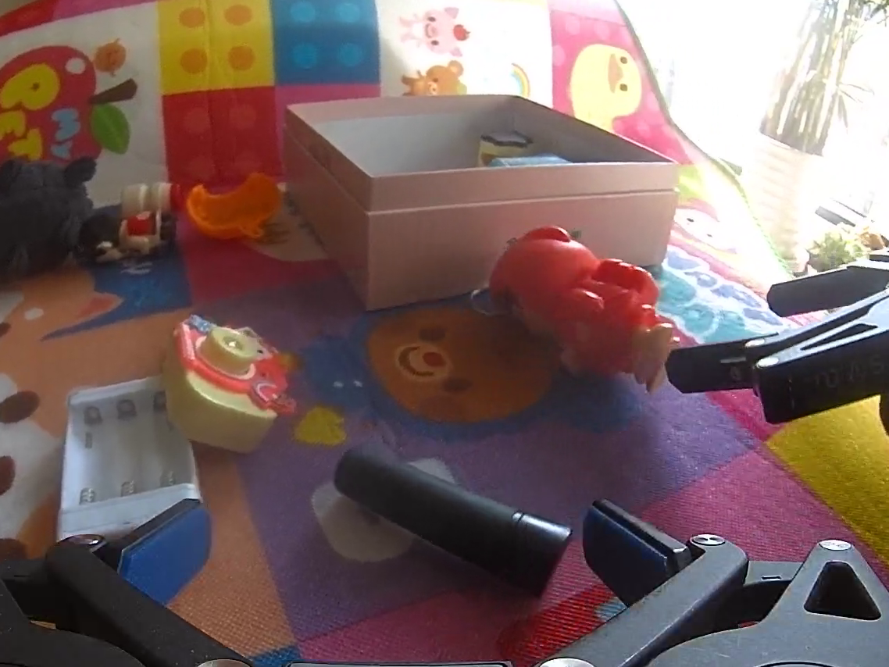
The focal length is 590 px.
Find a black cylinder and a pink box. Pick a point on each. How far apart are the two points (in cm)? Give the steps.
Black cylinder: pixel (519, 547), depth: about 15.2 cm
Pink box: pixel (394, 190), depth: about 25.5 cm
Offset across the image: about 13.2 cm
Depth offset = 25.5 - 15.2 = 10.3 cm
Straight-line distance = sqrt(offset across the image^2 + depth offset^2) = sqrt(13.2^2 + 10.3^2) = 16.7 cm
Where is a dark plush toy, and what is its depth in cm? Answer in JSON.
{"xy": [25, 215], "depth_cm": 28.5}
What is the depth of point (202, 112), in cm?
44.1
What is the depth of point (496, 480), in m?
0.198
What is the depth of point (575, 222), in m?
0.296
